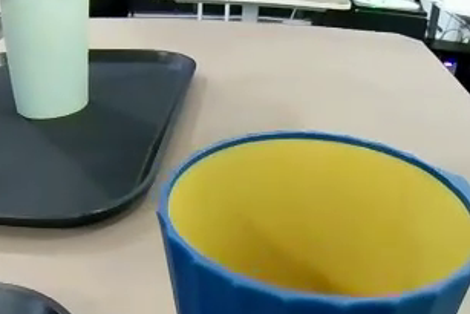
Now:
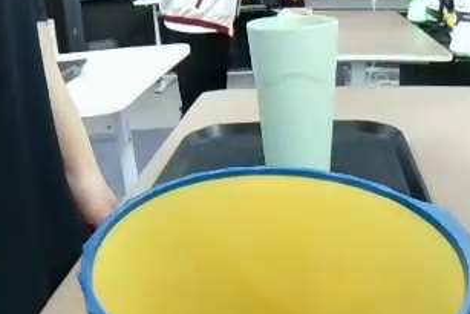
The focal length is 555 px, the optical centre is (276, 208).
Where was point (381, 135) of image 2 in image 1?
[172, 66]
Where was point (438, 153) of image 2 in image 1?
[232, 91]
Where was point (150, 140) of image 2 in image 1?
hidden
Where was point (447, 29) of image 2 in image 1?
out of view
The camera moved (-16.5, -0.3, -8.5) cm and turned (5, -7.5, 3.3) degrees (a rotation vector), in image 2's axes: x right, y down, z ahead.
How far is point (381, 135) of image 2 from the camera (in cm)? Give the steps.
In image 1: (172, 66)
Lens distortion: small
Corrected for the turn = (172, 66) rotated by (-5, 7.5, -3.3) degrees = (241, 122)
Parallax in x = 241 − 381 = -140 px
Pixels from centre = 241 − 276 = -35 px
Depth = (focal length × move right − pixels from centre × move ahead) / parallax = (555 × (-16.5) − (-35) × (-8.5)) / (-140) = (-9157.5 − 297.5) / (-140) = -9455 / (-140) = 67.5 cm
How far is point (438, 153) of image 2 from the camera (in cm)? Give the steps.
In image 1: (232, 91)
Lens distortion: too large to triangulate
Depth by eye ≈ 62.0 cm
